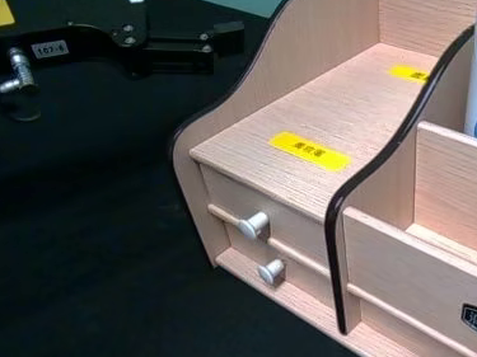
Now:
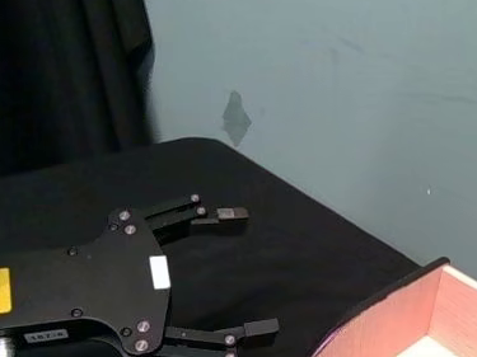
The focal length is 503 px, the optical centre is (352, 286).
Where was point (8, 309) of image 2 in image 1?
[12, 21]
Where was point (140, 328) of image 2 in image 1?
[126, 29]
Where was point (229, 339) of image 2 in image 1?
[203, 36]
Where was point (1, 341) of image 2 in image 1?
[14, 50]
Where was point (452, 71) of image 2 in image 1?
out of view
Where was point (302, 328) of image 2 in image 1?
hidden
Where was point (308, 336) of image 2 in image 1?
hidden
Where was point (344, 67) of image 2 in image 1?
out of view
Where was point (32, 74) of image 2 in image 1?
out of view
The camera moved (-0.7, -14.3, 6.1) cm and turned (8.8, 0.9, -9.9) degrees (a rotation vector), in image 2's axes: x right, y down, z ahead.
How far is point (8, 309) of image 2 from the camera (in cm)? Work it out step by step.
Same point in image 1: (12, 21)
Lens distortion: too large to triangulate
Estimated depth ≈ 22.9 cm
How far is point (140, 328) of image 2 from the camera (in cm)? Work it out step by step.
Same point in image 1: (126, 29)
Lens distortion: small
Without the rotation = (126, 29) rotated by (-8.8, -0.9, 9.9) degrees = (171, 86)
Parallax in y = 86 − 328 = -242 px
Pixels from centre = 86 − 286 = -200 px
Depth = (focal length × move down − pixels from centre × move ahead) ÷ parallax = (503 × (-14.3) − (-200) × 6.1) ÷ (-242) = (-7192.9 − (-1220)) ÷ (-242) = -5972.9 ÷ (-242) = 24.7 cm
